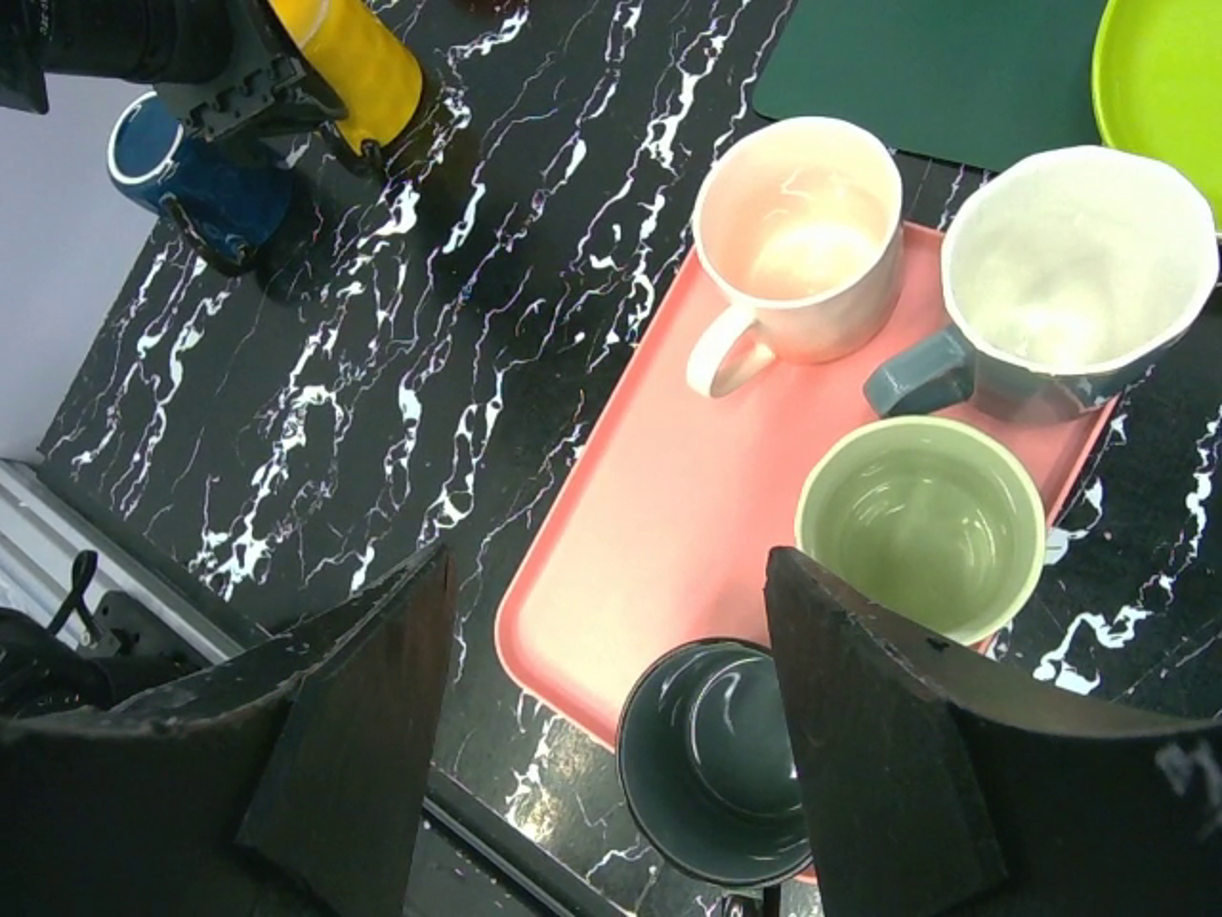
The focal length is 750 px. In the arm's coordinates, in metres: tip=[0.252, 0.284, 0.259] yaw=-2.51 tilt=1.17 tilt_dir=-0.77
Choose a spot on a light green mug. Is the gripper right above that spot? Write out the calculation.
Light green mug: at (919, 507)
Spot straight below the gripper: (799, 626)
Error right in the picture ~ 0.061 m
Error up in the picture ~ 0.052 m
Picture right, in the arm's axes = (cos(yaw), sin(yaw)) = (cos(-2.51), sin(-2.51)) = (-0.807, -0.590)
Picture up, in the arm's axes = (-sin(yaw), cos(yaw)) = (0.590, -0.807)
Move = error right * picture right + error up * picture up = 0.061 * (-0.807, -0.590) + 0.052 * (0.590, -0.807) = (-0.019, -0.078) m
Target = tip + move = (0.252, 0.284) + (-0.019, -0.078) = (0.233, 0.206) m
Distance to move = sqrt((-0.019)**2 + (-0.078)**2) = 0.080 m
Lined up (within 0.02 m)? 0.080 >= 0.02, so no
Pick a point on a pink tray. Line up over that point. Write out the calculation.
Pink tray: at (642, 564)
Spot straight below the gripper: (799, 626)
Error right in the picture ~ -0.080 m
Error up in the picture ~ 0.035 m
Picture right, in the arm's axes = (cos(yaw), sin(yaw)) = (cos(-2.51), sin(-2.51)) = (-0.807, -0.590)
Picture up, in the arm's axes = (-sin(yaw), cos(yaw)) = (0.590, -0.807)
Move = error right * picture right + error up * picture up = -0.080 * (-0.807, -0.590) + 0.035 * (0.590, -0.807) = (0.085, 0.019) m
Target = tip + move = (0.252, 0.284) + (0.085, 0.019) = (0.337, 0.303) m
Distance to move = sqrt(0.085**2 + 0.019**2) = 0.087 m
Lined up before the move (within 0.02 m)? 0.087 >= 0.02, so no
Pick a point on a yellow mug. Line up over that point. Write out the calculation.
Yellow mug: at (346, 42)
Spot straight below the gripper: (799, 626)
Error right in the picture ~ -0.235 m
Error up in the picture ~ 0.354 m
Picture right, in the arm's axes = (cos(yaw), sin(yaw)) = (cos(-2.51), sin(-2.51)) = (-0.807, -0.590)
Picture up, in the arm's axes = (-sin(yaw), cos(yaw)) = (0.590, -0.807)
Move = error right * picture right + error up * picture up = -0.235 * (-0.807, -0.590) + 0.354 * (0.590, -0.807) = (0.399, -0.147) m
Target = tip + move = (0.252, 0.284) + (0.399, -0.147) = (0.651, 0.137) m
Distance to move = sqrt(0.399**2 + (-0.147)**2) = 0.425 m
Lined up before the move (within 0.02 m)? 0.425 >= 0.02, so no
